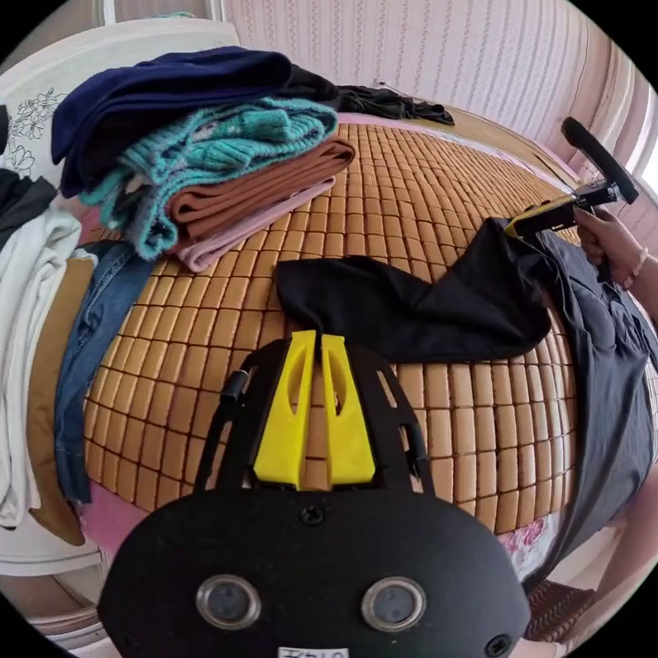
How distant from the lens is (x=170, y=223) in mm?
194

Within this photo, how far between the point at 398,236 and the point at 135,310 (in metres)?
0.380

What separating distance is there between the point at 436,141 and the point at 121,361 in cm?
94.5

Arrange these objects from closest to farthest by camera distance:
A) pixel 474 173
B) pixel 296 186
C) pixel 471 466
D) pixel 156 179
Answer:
1. pixel 156 179
2. pixel 471 466
3. pixel 296 186
4. pixel 474 173

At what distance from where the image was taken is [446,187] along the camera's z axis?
1.295 feet

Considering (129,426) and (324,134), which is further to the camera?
(324,134)

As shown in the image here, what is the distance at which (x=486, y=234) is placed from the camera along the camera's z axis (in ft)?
1.064

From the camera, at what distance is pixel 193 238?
247mm

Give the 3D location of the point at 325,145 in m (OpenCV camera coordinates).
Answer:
(-0.003, -0.254, 0.266)

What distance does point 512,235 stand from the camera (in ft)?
1.044

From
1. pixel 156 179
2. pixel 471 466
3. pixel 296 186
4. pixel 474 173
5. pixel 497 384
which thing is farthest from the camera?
pixel 474 173

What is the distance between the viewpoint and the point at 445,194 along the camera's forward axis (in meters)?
0.379

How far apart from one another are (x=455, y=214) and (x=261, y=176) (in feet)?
1.062

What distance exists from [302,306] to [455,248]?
25.0cm

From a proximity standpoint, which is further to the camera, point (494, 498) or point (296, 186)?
point (296, 186)

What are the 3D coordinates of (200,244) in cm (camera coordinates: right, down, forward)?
(-16.5, -11.0, 26.1)

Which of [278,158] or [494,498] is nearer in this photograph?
[494,498]

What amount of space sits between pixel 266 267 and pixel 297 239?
6.2 cm

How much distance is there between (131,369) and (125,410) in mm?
49

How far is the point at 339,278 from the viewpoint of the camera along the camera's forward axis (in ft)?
0.856

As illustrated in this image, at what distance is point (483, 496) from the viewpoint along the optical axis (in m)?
0.163

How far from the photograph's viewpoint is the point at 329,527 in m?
0.043

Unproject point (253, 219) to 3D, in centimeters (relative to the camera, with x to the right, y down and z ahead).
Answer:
(-10.4, -15.2, 29.1)
